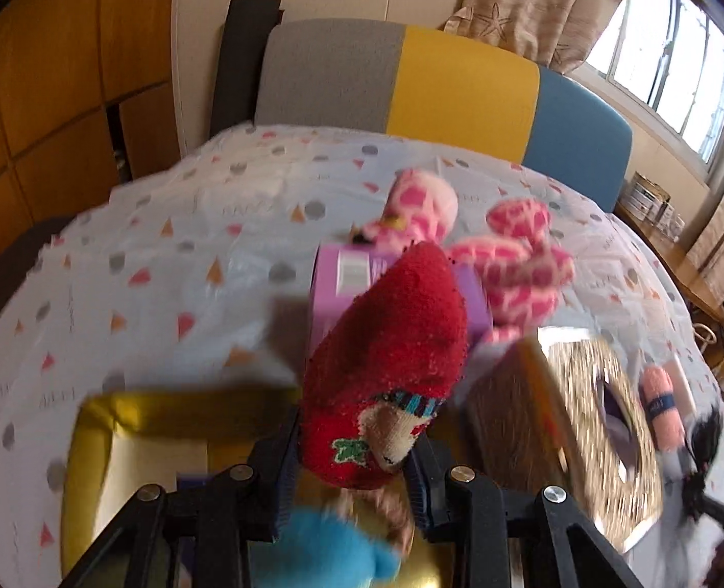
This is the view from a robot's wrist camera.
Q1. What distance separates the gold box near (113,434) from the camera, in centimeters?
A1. 18.3

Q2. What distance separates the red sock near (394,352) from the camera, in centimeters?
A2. 6.7

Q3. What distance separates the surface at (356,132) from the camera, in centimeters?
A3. 65.0

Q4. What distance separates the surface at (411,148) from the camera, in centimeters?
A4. 59.5

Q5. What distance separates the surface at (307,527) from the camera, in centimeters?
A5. 12.2

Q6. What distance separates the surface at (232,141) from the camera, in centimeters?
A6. 63.6

